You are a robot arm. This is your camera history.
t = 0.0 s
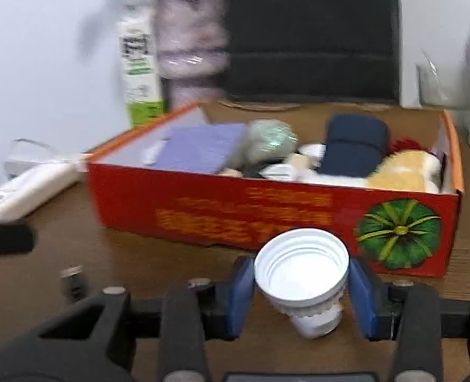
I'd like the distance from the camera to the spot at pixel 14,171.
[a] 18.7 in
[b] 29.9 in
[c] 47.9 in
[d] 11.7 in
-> c
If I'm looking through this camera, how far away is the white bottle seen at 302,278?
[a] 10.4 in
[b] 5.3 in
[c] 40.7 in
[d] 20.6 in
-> b
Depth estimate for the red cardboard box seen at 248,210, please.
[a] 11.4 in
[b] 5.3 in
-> a
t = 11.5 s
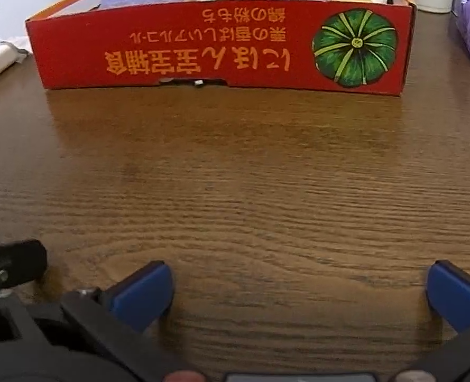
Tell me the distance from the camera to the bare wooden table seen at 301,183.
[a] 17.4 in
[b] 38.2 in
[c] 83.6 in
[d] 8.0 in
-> d
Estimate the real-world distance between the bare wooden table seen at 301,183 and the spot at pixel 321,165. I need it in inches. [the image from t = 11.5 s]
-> 0.8 in.
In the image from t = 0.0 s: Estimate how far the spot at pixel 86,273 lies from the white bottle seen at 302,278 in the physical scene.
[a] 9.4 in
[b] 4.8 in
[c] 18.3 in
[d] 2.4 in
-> a
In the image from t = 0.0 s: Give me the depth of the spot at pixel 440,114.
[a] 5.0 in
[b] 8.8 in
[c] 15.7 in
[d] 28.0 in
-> c
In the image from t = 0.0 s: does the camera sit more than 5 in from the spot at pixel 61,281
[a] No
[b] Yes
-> b
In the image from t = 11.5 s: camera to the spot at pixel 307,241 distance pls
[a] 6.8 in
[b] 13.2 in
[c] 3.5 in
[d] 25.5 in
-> a
